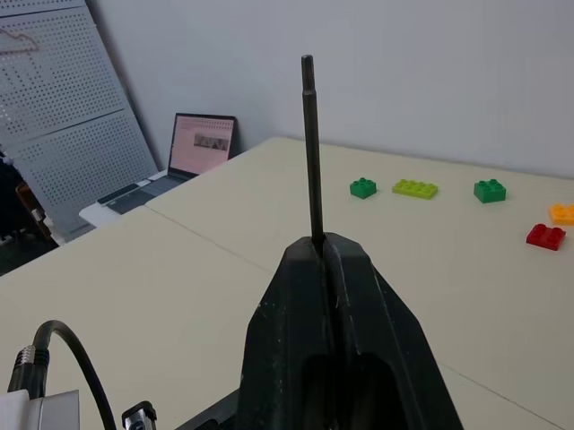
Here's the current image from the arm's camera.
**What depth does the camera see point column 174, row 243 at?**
Estimated at 581 mm.

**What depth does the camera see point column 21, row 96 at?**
Estimated at 1161 mm.

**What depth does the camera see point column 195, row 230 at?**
Estimated at 604 mm.

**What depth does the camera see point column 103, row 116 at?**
Estimated at 1335 mm.

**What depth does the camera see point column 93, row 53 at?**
Estimated at 1263 mm.

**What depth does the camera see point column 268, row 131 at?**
Estimated at 938 mm.

